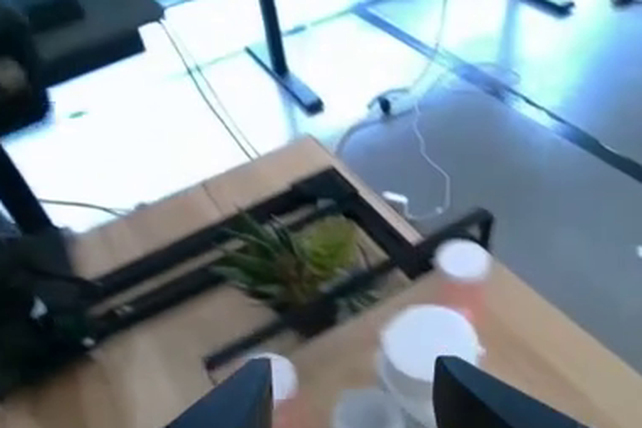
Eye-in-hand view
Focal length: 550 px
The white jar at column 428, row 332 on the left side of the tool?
no
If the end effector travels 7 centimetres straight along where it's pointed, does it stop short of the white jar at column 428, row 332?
yes
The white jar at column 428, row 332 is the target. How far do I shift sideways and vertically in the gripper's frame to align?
4.0 centimetres right; 4.5 centimetres down
